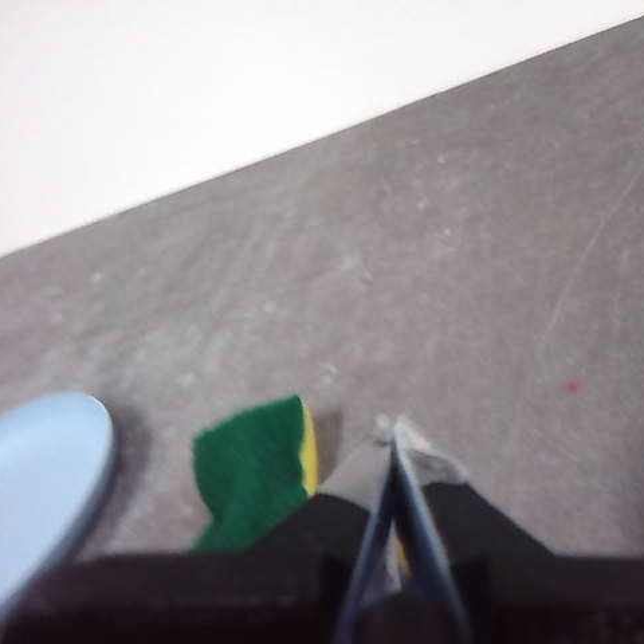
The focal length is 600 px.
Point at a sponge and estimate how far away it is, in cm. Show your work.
Position in the image: (254, 459)
Opposite edges: (195, 472), (317, 472)
Apparent size = 317 − 195 = 122 px
Physical size ≈ 6.6 cm
Depth = focal length × physical size / apparent size = 600 × 6.6 / 122 = 32.5 cm
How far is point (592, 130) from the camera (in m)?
0.507
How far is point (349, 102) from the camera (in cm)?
74.5
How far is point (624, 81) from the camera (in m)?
0.556
